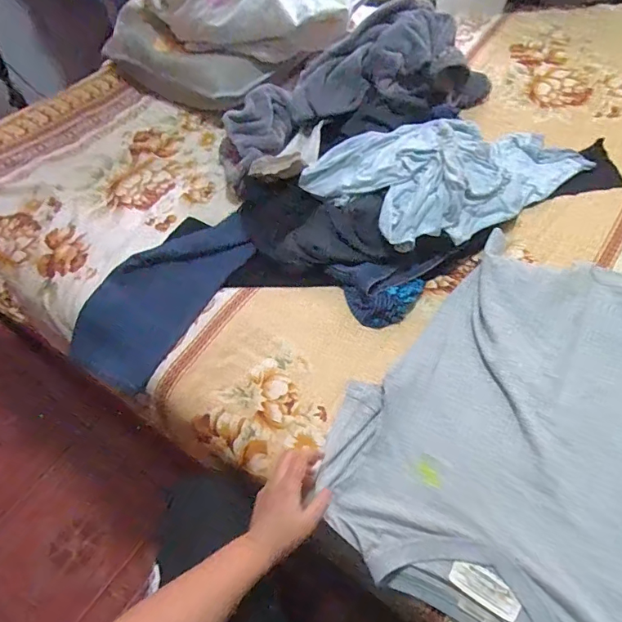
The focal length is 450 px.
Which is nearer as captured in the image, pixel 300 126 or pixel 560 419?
pixel 560 419

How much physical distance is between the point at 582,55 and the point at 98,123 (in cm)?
117.6

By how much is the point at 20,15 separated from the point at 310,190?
1376 millimetres

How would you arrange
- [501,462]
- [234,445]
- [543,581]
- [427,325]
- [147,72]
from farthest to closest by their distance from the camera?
[147,72], [427,325], [234,445], [501,462], [543,581]

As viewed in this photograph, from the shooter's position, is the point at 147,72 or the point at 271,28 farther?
the point at 147,72

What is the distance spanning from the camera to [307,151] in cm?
95.4

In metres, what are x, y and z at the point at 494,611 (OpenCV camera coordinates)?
(0.205, 0.337, 0.493)

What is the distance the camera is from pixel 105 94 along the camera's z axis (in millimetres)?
1138

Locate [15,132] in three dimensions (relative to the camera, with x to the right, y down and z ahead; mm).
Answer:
(-655, -395, 1038)

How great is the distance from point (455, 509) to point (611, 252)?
53.0cm

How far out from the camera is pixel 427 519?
1.814ft

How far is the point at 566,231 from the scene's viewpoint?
0.813 m

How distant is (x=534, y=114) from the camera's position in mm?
1007

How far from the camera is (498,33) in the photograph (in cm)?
119.9

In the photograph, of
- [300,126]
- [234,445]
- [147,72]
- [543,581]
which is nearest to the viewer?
[543,581]

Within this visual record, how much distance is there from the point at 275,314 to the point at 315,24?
68.9 cm

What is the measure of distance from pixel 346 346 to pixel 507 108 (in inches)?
28.45

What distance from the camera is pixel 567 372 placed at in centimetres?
64.4

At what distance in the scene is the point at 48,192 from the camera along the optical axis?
92.7 cm

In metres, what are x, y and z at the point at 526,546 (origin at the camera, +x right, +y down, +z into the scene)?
(0.254, 0.277, 0.520)

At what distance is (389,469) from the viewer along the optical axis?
591 mm

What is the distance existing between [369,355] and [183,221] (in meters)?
0.455

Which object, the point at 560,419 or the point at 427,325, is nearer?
the point at 560,419
